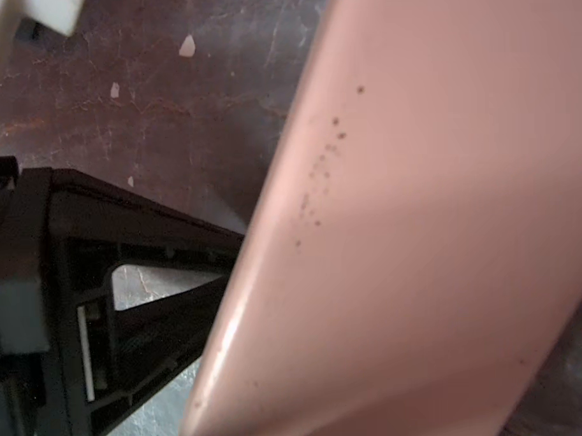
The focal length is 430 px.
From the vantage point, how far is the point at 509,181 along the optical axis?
0.262 feet

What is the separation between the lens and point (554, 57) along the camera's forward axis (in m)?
0.077

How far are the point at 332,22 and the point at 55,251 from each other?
0.073 metres

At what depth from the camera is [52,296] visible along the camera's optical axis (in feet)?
0.294

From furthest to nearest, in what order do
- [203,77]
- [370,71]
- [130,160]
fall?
[130,160], [203,77], [370,71]

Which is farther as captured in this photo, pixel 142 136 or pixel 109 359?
pixel 142 136

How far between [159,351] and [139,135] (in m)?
0.107

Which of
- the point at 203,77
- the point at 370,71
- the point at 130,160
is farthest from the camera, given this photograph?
the point at 130,160

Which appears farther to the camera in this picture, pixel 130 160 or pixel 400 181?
pixel 130 160

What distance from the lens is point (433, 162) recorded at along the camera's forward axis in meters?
0.079

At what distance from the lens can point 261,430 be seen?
0.082 m

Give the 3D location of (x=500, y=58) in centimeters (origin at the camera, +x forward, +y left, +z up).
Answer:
(7.6, -3.2, 2.3)

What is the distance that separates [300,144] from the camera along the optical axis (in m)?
0.074

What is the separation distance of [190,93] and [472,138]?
0.437ft

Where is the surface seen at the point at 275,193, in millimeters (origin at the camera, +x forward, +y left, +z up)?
(76, 3, 4)

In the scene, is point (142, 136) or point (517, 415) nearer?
point (517, 415)

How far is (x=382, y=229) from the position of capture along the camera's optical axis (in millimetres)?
79

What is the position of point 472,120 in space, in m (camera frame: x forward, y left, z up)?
(0.078, -0.029, 0.015)

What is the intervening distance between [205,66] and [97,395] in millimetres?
127

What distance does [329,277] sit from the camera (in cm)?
8.0

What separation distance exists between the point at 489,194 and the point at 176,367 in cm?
9.7

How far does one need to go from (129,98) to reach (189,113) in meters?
0.040

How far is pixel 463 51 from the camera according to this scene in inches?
2.98
